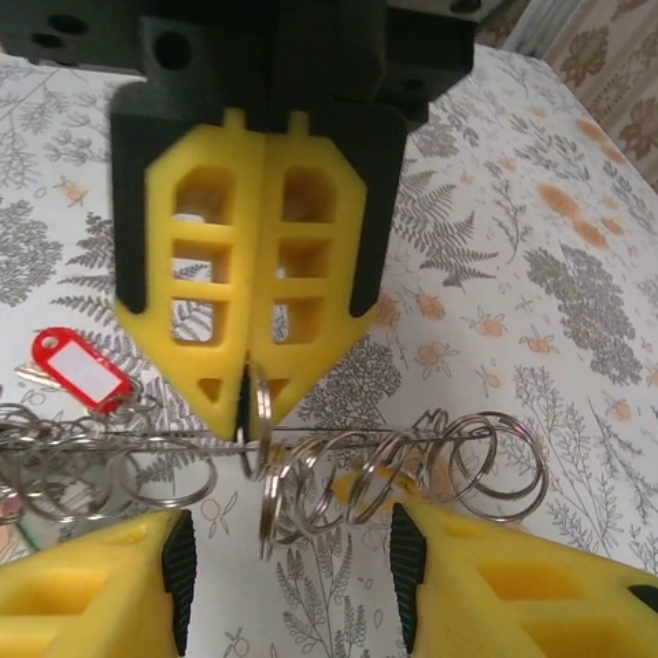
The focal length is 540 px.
### In the left-right direction, how far is the red-tagged key at 71,362 from the fingers?
Left: 9.7 centimetres.

### 35 centimetres forward along the gripper axis — would that still leave it short of the red-tagged key at 71,362? Return a boolean.
False

